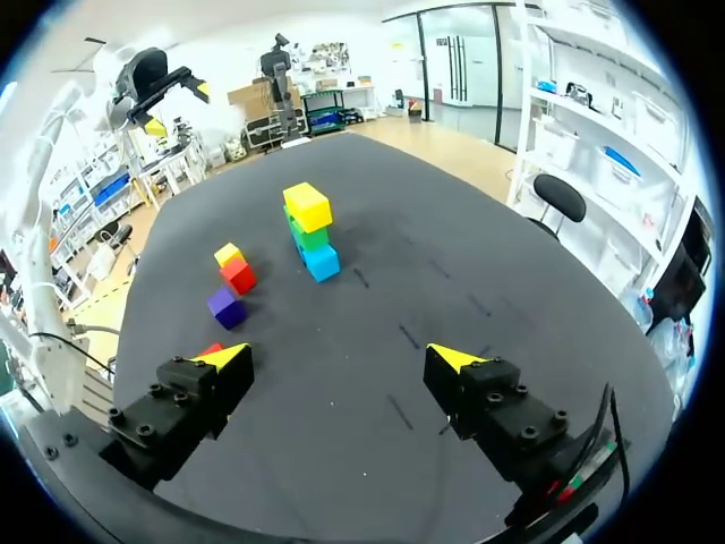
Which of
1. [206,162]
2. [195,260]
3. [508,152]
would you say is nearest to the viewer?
[195,260]

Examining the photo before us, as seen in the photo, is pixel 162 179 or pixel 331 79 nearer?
pixel 162 179

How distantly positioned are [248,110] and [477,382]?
12.578 ft

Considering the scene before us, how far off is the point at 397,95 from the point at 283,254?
5.06 metres

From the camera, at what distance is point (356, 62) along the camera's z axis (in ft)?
10.96

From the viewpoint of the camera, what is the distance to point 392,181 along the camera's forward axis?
0.43 metres

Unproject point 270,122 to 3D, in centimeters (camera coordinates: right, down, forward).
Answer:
(-112.6, -207.2, 294.8)

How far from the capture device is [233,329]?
0.24 meters

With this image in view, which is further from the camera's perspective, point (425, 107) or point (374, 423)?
point (425, 107)

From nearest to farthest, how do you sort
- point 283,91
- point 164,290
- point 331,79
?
point 164,290
point 283,91
point 331,79

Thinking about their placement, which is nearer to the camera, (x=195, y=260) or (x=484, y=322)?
(x=484, y=322)

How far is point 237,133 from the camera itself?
10.349ft

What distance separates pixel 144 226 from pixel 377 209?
3.38 metres

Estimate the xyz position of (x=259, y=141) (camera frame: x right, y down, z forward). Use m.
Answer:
(-1.291, -1.828, 3.058)

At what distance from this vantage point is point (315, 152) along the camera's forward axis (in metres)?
0.61

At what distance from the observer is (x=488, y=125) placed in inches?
103.77

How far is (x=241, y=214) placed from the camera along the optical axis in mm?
418

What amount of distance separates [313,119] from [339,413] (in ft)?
13.77

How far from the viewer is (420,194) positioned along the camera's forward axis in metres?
0.39

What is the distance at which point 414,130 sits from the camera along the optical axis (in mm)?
3201

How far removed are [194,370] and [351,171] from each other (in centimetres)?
48.7

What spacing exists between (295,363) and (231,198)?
419 mm

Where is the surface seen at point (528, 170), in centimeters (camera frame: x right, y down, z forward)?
(118.1, -61.0, 113.9)
